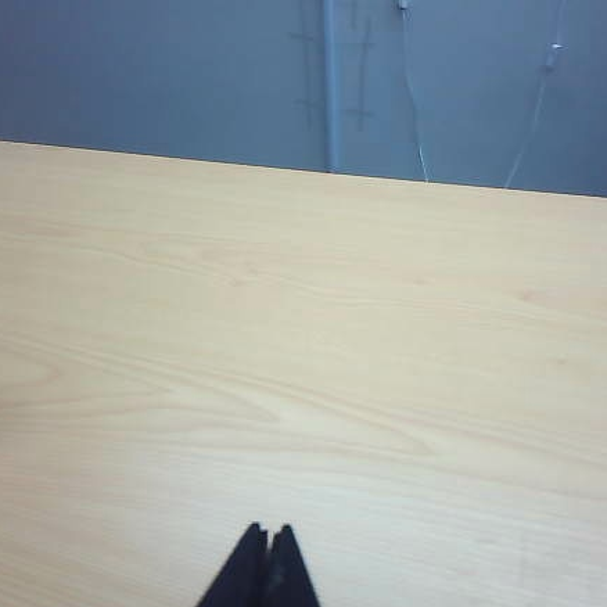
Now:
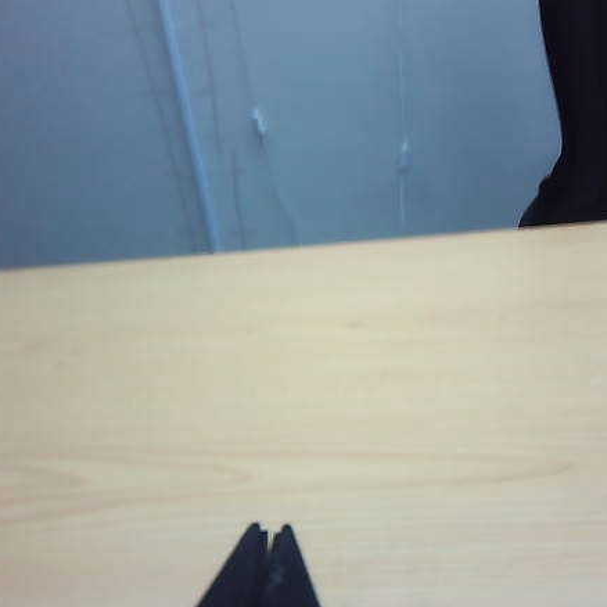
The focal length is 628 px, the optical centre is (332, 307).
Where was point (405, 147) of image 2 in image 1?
[556, 44]
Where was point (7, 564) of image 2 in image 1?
[218, 490]
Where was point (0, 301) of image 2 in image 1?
[169, 194]
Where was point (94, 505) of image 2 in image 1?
[288, 446]
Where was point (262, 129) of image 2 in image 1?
[404, 2]
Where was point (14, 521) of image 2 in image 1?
[218, 447]
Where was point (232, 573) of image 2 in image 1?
on the gripper
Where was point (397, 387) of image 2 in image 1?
[574, 381]
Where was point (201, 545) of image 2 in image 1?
[391, 512]
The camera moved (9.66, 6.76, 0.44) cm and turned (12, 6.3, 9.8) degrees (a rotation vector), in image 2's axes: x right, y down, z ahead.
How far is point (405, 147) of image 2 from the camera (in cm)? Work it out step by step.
Match in image 1: (556, 44)
Lens distortion: small
With the camera's turn undone = (556, 44) rotated by (-12, -6.3, -9.8) degrees = (437, 168)
Parallax in x = 437 - 405 = 32 px
Pixels from centre = 437 - 332 = 105 px
Depth = (focal length * move right - pixels from centre * move ahead) / parallax = (628 * 9.66 - 105 * 0.44) / 32 = (6066.48 - 46.2) / 32 = 6020.28 / 32 = 188.1 cm
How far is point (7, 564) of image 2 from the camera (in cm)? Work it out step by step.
Match in image 1: (218, 490)
Lens distortion: small
With the camera's turn undone = (218, 490) rotated by (-12, -6.3, -9.8) degrees = (180, 677)
Parallax in x = 180 - 7 = 173 px
Pixels from centre = 180 - 332 = -152 px
Depth = (focal length * move right - pixels from centre * move ahead) / parallax = (628 * 9.66 - (-152) * 0.44) / 173 = (6066.48 - (-66.88)) / 173 = 6133.36 / 173 = 35.5 cm
